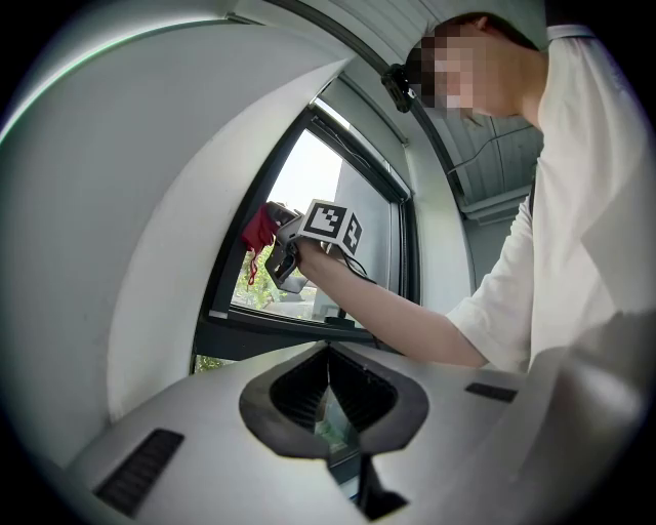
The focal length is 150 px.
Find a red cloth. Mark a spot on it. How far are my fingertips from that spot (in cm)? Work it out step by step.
Where the fingertips would meet: at (337, 336), depth ≈ 11.0 cm
Red cloth: at (258, 234), depth ≈ 28.7 cm
Ahead = object depth - fingertip depth = 28.7 - 11.0 = 17.7 cm
Right of the fingertips ≈ -14.2 cm
Down from the fingertips ≈ -11.4 cm
Straight-line distance = √(ahead² + right² + down²) = √(17.7² + (-14.2)² + (-11.4)²) = 25.4 cm
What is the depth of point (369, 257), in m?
0.750
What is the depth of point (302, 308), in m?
0.446
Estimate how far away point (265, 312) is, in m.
0.325
